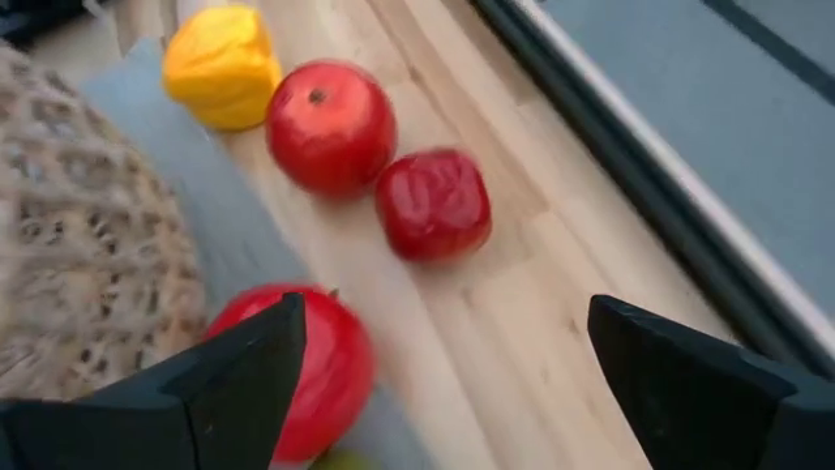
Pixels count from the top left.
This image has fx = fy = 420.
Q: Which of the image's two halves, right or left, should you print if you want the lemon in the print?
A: left
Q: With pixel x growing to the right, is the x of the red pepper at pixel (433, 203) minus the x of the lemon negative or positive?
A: positive
